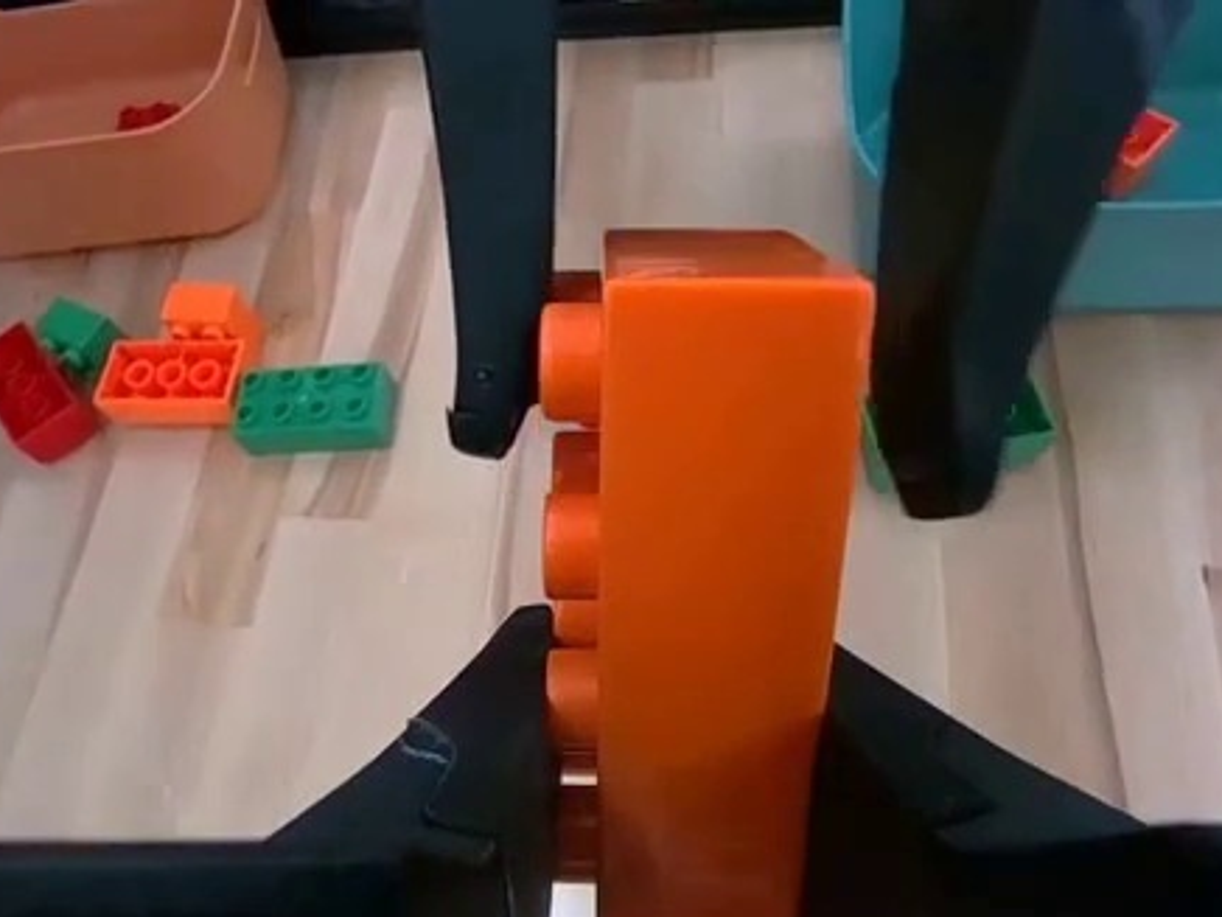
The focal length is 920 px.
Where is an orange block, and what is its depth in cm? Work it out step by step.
Pixel: (166, 379)
Endpoints: (99, 382), (236, 382)
Size in the image = 236 - 99 = 137 px
Actual size ≈ 6.2 cm
Depth = focal length × actual size / size in the image = 920 × 6.2 / 137 = 41.6 cm
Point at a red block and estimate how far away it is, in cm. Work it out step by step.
Pixel: (46, 419)
Endpoints: (0, 419), (60, 373)
Size in the image = √((60 - 0)² + (419 - 373)²) = 76 px
Actual size ≈ 3.2 cm
Depth = focal length × actual size / size in the image = 920 × 3.2 / 76 = 38.7 cm
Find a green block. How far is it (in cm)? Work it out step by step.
Pixel: (309, 408)
Endpoints: (235, 412), (392, 405)
Size in the image = √((392 - 235)² + (412 - 405)²) = 157 px
Actual size ≈ 6.7 cm
Depth = focal length × actual size / size in the image = 920 × 6.7 / 157 = 39.3 cm
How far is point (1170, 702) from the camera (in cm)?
30.2
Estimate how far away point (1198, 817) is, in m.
0.29
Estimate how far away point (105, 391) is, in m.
0.40
